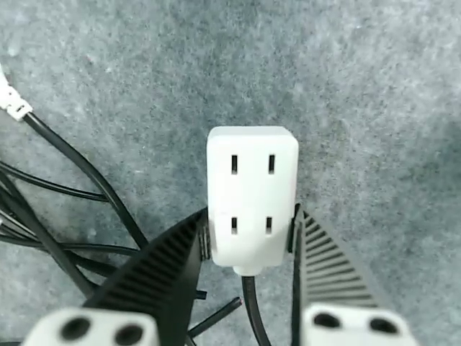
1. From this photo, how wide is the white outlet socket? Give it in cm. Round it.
Roughly 3 centimeters.
